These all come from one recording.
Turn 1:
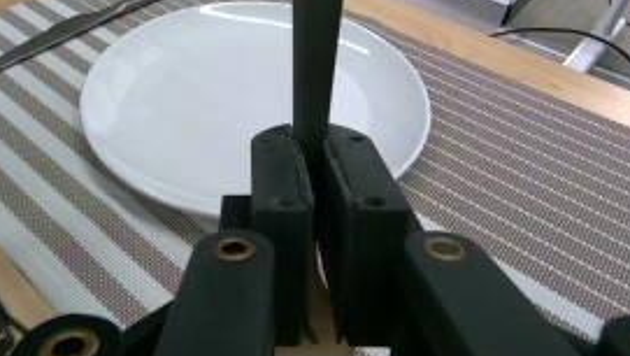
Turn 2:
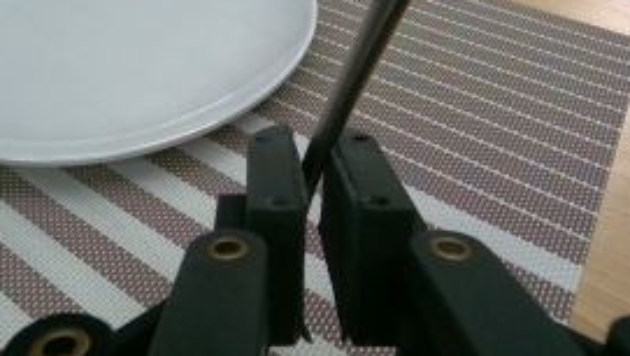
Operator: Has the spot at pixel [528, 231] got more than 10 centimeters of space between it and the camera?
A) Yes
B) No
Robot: A)
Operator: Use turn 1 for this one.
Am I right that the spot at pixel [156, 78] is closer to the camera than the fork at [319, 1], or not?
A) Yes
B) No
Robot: B)
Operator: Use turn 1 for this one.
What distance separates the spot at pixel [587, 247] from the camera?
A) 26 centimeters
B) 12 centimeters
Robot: A)
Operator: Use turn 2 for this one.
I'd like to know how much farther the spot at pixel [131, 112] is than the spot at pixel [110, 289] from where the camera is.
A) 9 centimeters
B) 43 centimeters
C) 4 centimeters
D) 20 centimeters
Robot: C)
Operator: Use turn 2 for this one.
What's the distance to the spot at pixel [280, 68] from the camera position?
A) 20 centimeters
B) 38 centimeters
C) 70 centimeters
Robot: A)
